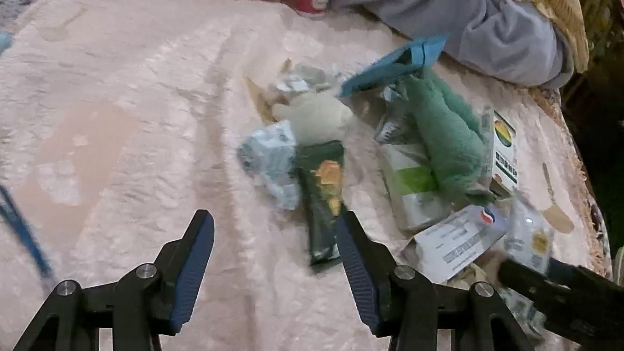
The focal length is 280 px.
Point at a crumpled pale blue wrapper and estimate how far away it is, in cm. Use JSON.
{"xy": [271, 157], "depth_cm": 20.0}
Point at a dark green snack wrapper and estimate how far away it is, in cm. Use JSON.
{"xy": [324, 199], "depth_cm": 18.6}
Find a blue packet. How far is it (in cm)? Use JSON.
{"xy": [393, 65], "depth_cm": 22.2}
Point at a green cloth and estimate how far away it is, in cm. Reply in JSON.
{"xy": [449, 130], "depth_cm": 19.7}
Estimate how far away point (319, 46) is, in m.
0.35
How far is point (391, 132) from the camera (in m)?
0.25
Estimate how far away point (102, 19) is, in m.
0.34
